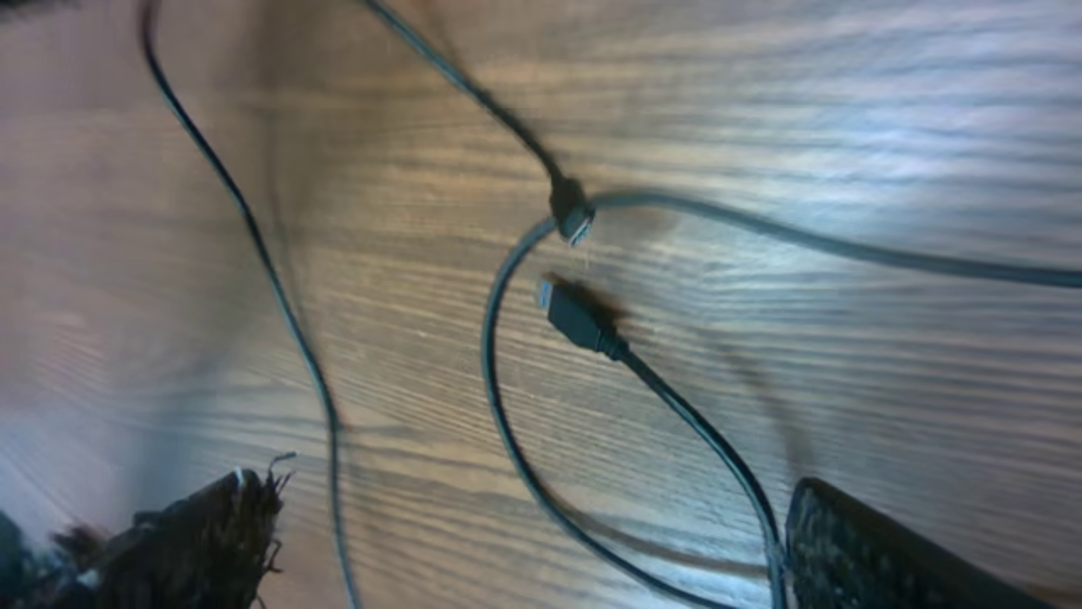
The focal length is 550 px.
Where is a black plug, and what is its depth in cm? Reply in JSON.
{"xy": [580, 315], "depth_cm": 19.8}
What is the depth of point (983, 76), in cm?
13.9
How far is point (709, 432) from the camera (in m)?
0.185
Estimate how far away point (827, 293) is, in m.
0.163
